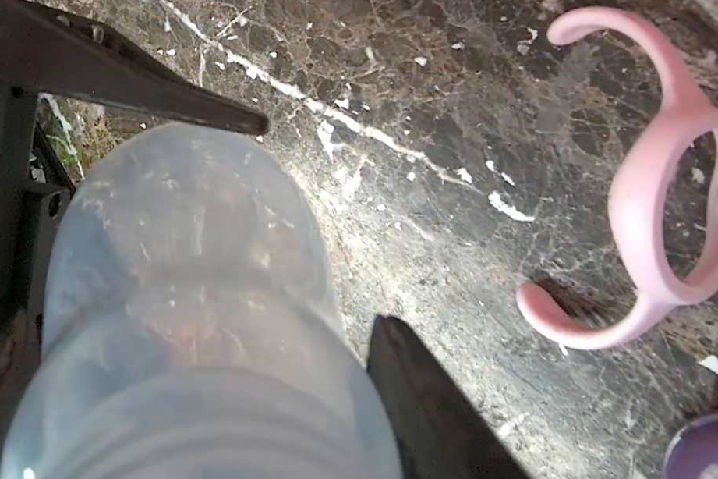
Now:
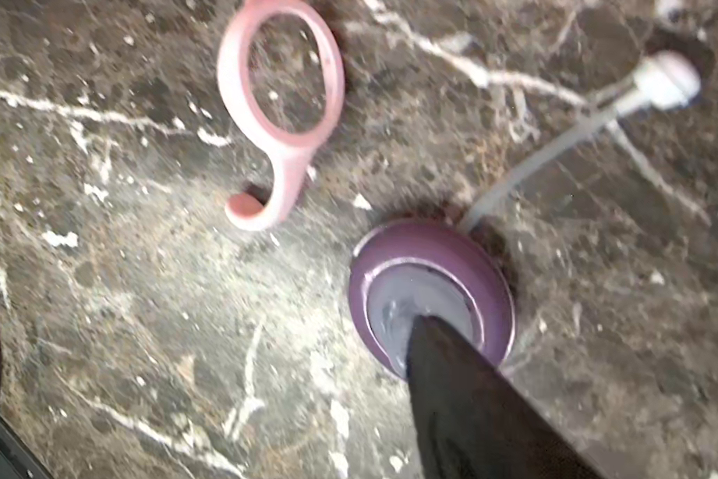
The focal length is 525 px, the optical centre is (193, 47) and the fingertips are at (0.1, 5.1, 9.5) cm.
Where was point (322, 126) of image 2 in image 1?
[710, 277]
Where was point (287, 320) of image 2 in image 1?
[552, 434]
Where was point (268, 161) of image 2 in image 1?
[605, 278]
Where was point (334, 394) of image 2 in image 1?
out of view
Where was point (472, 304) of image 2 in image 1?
out of view
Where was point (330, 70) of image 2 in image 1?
out of view
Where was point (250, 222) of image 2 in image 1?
[562, 335]
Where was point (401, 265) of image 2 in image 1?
out of view
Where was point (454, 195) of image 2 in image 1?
out of view
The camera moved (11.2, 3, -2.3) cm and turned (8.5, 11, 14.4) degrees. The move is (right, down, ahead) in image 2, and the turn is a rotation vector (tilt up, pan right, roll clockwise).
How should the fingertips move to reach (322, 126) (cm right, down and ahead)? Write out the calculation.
Match in image 1: (710, 277)
Lens distortion: small
Corrected for the turn = (710, 277) rotated by (-8.5, -11, -14.4) degrees = (605, 216)
Disparity in x = 605 - 322 = 283 px
Pixels from centre = 605 - 193 = 412 px
Depth = (focal length * move right - pixels from centre * move ahead) / disparity = (525 * 11.2 - 412 * (-2.3)) / 283 = (5880 - (-947.6)) / 283 = 6827.6 / 283 = 24.1 cm
Right of the camera ~ 5.9 cm
Down from the camera ~ 3.4 cm
Offset = (right, down, depth) - fingertips = (5.9, 3.4, 24.1) - (0.1, 5.1, 9.5) = (5.8, -1.7, 14.6) cm
Is that point where the fingertips would close? no
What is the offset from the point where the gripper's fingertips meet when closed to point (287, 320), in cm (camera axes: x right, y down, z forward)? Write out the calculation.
Match in image 1: (552, 434)
Lens distortion: small
Corrected for the turn = (552, 434) rotated by (-8.5, -11, -14.4) degrees = (538, 415)
Disparity in x = 538 - 287 = 251 px
Pixels from centre = 538 - 193 = 345 px
Depth = (focal length * move right - pixels from centre * move ahead) / disparity = (525 * 11.2 - 345 * (-2.3)) / 251 = (5880 - (-793.5)) / 251 = 6673.5 / 251 = 26.6 cm
Right of the camera ~ 4.7 cm
Down from the camera ~ 12.9 cm
Offset = (right, down, depth) - fingertips = (4.7, 12.9, 26.6) - (0.1, 5.1, 9.5) = (4.6, 7.8, 17.1) cm
Is that point where the fingertips would close? no
